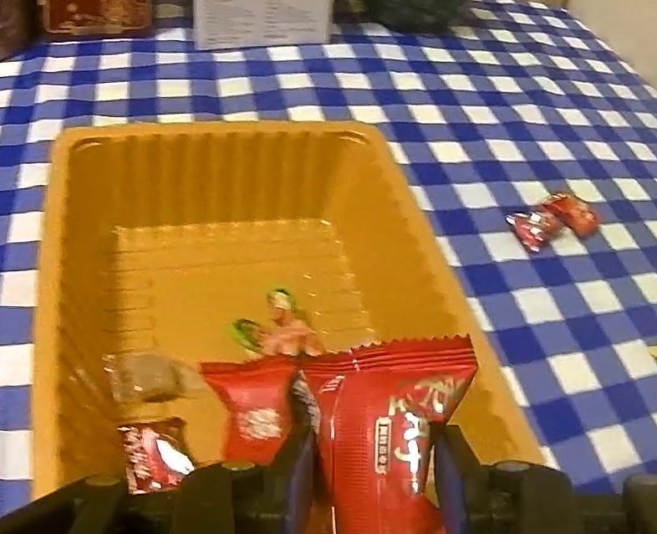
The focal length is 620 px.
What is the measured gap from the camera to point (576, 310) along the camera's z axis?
40.7 cm

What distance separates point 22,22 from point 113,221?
0.973 ft

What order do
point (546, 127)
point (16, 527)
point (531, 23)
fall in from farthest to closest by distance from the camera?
point (531, 23)
point (546, 127)
point (16, 527)

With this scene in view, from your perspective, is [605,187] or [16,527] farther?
[605,187]

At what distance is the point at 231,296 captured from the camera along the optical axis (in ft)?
1.255

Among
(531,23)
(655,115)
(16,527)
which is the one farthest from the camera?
(531,23)

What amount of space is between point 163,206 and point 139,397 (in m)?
0.140

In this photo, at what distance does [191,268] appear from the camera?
39.3 cm

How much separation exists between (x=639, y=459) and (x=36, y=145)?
0.486m

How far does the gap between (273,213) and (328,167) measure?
50 mm

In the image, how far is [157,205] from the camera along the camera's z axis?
0.403 m

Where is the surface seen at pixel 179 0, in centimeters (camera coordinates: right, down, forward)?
(-17.4, -30.3, 65.3)

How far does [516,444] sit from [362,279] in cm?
16.5

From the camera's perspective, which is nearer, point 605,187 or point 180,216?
point 180,216

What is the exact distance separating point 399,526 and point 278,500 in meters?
0.049

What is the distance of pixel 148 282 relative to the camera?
0.378 meters

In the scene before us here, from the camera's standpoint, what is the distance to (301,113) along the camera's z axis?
1.729ft

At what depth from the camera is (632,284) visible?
432 millimetres

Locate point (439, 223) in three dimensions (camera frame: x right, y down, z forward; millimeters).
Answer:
(80, -32, 449)

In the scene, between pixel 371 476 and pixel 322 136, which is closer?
pixel 371 476

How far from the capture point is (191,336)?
356 mm

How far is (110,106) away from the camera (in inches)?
19.72

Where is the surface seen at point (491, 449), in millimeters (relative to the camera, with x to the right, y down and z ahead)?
(76, 86, 278)
